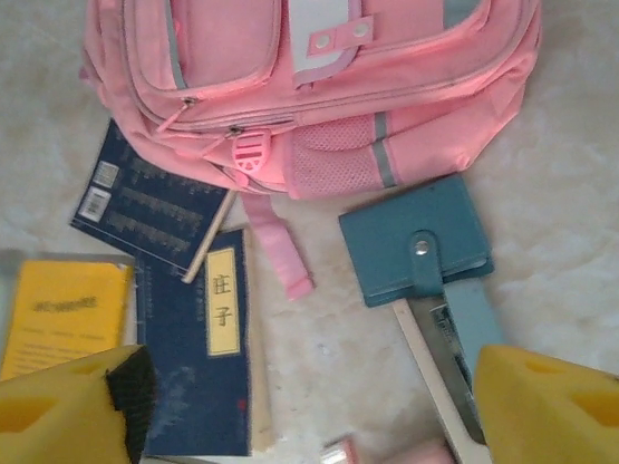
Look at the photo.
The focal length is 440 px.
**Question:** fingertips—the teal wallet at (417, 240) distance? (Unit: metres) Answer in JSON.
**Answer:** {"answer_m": 0.258}

